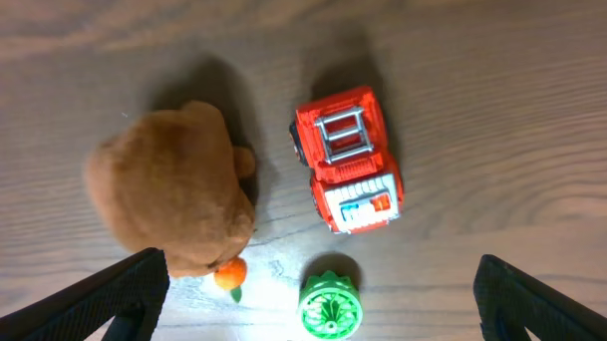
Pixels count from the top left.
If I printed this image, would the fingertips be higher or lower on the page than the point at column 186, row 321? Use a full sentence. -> In the image, the fingertips appear higher than the point at column 186, row 321.
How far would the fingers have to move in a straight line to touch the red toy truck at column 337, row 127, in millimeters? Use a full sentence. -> The separation between the fingertips and the red toy truck measures 108 mm.
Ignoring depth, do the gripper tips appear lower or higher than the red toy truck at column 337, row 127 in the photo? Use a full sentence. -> The gripper tips are lower in the photo.
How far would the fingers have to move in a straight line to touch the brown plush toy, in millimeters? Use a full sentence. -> The separation between the fingertips and the brown plush toy measures 114 mm.
